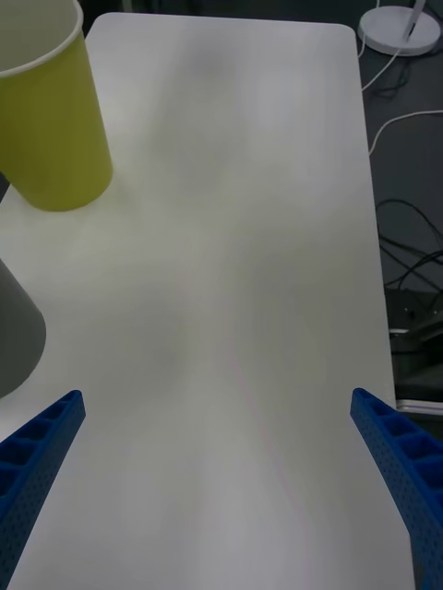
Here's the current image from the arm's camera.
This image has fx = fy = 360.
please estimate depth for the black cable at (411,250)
About 1464 mm.

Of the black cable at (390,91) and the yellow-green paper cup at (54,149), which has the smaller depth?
The yellow-green paper cup.

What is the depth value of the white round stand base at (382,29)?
About 2199 mm.

